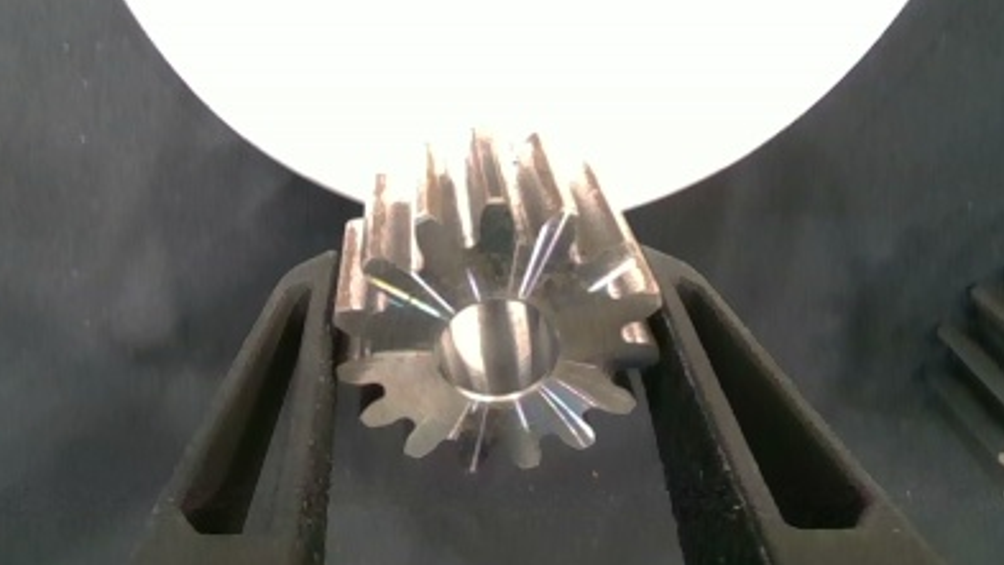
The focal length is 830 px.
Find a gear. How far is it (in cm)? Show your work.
Location: (494, 302)
Edge pixels: (338, 294), (657, 308)
Size in the image = √((657 − 338)² + (308 − 294)²) = 319 px
Physical size ≈ 3.9 cm
Distance from the camera = focal length × physical size ÷ size in the image = 830 × 3.9 ÷ 319 = 10.1 cm
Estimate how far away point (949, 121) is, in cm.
14.6
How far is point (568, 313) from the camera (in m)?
0.102
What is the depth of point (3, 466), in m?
0.196
